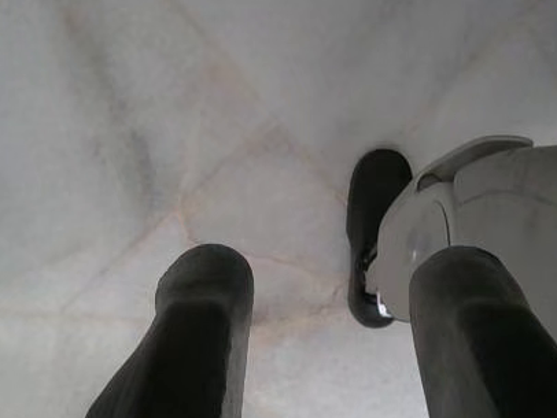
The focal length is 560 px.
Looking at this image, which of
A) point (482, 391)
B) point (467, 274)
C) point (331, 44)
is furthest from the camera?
point (331, 44)

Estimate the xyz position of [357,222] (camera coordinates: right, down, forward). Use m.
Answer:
(0.079, 0.014, 0.567)

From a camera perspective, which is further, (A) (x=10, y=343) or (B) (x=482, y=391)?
(A) (x=10, y=343)

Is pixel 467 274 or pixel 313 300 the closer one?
pixel 467 274

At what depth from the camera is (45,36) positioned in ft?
1.929

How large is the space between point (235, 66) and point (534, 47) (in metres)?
0.301

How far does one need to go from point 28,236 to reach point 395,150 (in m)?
0.404

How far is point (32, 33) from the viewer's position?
589 mm

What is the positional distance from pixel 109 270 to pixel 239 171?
7.07 inches

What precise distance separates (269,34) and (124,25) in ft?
0.484

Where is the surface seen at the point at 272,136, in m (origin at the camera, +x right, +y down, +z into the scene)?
(-0.007, -0.074, 0.585)

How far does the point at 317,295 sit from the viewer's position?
0.598m

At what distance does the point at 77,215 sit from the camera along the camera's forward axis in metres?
0.607

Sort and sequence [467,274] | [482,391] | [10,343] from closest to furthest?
1. [482,391]
2. [467,274]
3. [10,343]

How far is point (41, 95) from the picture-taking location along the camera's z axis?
595 mm

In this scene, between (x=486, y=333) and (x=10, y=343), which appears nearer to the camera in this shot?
(x=486, y=333)

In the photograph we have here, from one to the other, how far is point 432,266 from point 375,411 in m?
0.558

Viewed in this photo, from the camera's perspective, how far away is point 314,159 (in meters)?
0.585

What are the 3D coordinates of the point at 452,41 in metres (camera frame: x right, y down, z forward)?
(0.174, -0.167, 0.568)

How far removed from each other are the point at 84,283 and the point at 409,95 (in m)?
0.400

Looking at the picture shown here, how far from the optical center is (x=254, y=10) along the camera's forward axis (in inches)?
22.65

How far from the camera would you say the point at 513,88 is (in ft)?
1.868

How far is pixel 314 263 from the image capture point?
0.595 metres
